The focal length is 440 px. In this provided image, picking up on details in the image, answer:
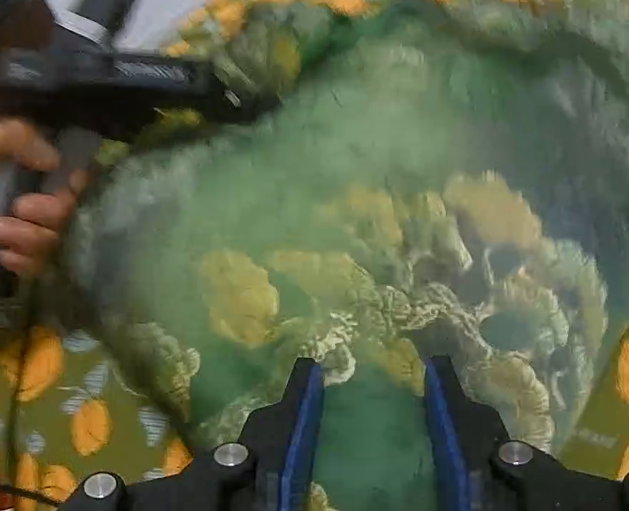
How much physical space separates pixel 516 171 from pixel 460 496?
131 millimetres

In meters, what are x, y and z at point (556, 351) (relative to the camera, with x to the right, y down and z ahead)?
(0.079, 0.032, 0.128)

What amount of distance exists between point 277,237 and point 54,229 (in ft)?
0.42

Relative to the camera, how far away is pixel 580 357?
5.04 inches

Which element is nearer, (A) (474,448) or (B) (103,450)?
(A) (474,448)

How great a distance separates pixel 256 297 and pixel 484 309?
2.98 inches

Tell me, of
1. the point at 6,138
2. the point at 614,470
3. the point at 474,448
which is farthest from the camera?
the point at 6,138

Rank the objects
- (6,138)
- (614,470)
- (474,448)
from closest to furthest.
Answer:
(474,448) < (614,470) < (6,138)

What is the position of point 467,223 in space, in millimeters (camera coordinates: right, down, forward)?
(54, -11, 150)

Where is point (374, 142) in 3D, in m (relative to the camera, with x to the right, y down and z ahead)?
(0.024, -0.046, 0.174)

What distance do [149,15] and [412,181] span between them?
1823 millimetres

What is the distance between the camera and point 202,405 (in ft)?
0.46

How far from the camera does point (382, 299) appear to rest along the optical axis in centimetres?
14.2

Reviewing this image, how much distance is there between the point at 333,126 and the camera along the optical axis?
0.18m

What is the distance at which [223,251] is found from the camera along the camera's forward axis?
162mm

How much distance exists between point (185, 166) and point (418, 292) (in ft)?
0.41

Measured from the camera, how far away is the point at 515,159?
0.16 m

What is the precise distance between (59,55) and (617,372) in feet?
0.93

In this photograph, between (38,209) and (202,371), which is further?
(38,209)

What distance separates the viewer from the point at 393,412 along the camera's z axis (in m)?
0.12

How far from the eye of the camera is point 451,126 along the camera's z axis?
171 millimetres

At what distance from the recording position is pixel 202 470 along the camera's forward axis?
7.4cm

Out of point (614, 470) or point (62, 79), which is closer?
point (614, 470)
